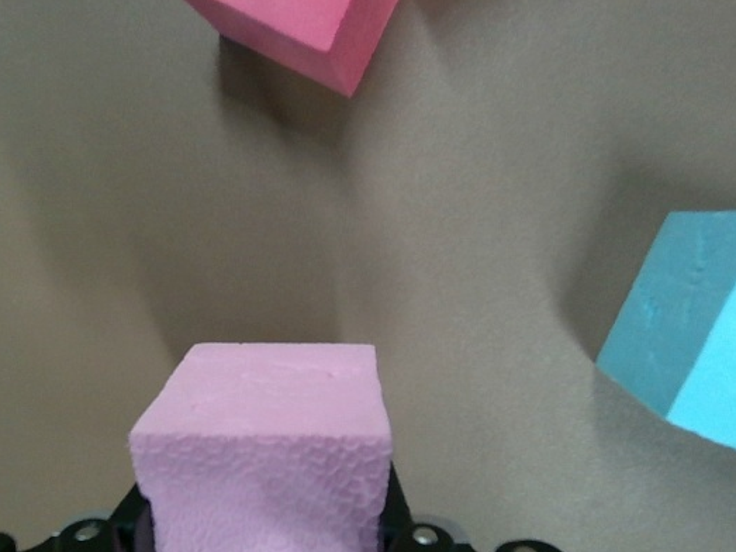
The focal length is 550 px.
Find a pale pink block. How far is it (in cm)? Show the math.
Location: (261, 451)
Opposite edges: (140, 485), (386, 485)
Apparent size = 386 - 140 = 246 px
Real size ~ 5.7 cm
Depth = focal length * real size / apparent size = 550 * 5.7 / 246 = 12.7 cm
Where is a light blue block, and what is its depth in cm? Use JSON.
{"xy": [679, 342], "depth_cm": 15.6}
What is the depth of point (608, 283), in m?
0.200
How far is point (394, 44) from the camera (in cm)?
20.2
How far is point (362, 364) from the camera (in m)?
0.163
